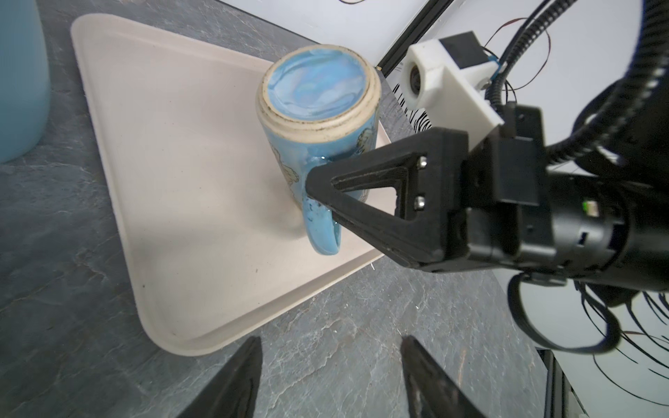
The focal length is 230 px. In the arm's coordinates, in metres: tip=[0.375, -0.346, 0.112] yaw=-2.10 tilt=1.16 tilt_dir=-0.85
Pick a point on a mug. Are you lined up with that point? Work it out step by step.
Mug: at (318, 90)
Spot straight below the gripper: (243, 362)
Gap right in the image ≈ -0.021 m (measured in the arm's xy plane; from this camera angle, the point appears right of the landing spot)
Gap up in the image ≈ 0.130 m
Image right, in the arm's axes = (cos(yaw), sin(yaw)) = (cos(-2.10), sin(-2.10)) = (-0.505, -0.863)
Image up, in the arm's axes = (-sin(yaw), cos(yaw)) = (0.863, -0.505)
Move = gap right × image right + gap up × image up = -0.021 × (-0.505, -0.863) + 0.130 × (0.863, -0.505) = (0.123, -0.048) m
Goal = tip + move = (0.375, -0.346) + (0.123, -0.048) = (0.498, -0.394) m
Length of the move = √(0.123² + (-0.048)²) = 0.132 m
Lined up (within 0.02 m)? 0.132 ≥ 0.02, so no
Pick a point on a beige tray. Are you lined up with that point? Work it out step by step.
Beige tray: at (181, 181)
Spot straight below the gripper: (243, 362)
Gap right in the image ≈ -0.076 m
Gap up in the image ≈ 0.114 m
Image right, in the arm's axes = (cos(yaw), sin(yaw)) = (cos(-2.10), sin(-2.10)) = (-0.505, -0.863)
Image up, in the arm's axes = (-sin(yaw), cos(yaw)) = (0.863, -0.505)
Move = gap right × image right + gap up × image up = -0.076 × (-0.505, -0.863) + 0.114 × (0.863, -0.505) = (0.137, 0.008) m
Goal = tip + move = (0.375, -0.346) + (0.137, 0.008) = (0.512, -0.338) m
Length of the move = √(0.137² + 0.008²) = 0.137 m
Lined up (within 0.02 m)? 0.137 ≥ 0.02, so no
